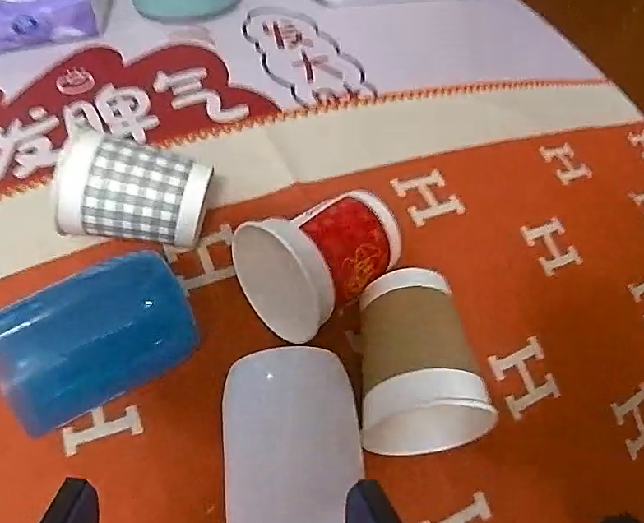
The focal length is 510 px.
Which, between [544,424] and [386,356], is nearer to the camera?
[386,356]

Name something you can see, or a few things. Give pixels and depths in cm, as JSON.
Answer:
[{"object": "white cup", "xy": [288, 446], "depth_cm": 21.4}]

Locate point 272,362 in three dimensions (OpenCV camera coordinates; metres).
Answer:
(-0.023, 0.048, 0.236)

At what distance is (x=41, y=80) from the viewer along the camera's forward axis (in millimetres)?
407

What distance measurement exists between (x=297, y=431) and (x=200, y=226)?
0.15 metres

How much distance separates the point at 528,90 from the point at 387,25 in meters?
0.17

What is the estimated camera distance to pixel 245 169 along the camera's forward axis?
36.8 cm

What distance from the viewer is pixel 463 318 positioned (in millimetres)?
332

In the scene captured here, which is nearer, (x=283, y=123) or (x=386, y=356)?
(x=386, y=356)

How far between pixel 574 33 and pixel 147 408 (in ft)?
7.67

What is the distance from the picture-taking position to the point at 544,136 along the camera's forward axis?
466 millimetres

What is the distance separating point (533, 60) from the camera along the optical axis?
55.8 cm

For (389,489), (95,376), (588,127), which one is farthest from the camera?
(588,127)

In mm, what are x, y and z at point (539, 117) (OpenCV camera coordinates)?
(230, -157, 483)

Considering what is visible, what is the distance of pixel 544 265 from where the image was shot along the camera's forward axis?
14.66 inches

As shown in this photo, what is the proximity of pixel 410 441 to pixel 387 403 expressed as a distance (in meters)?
0.05

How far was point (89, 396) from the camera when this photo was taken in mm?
229

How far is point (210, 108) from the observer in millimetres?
405
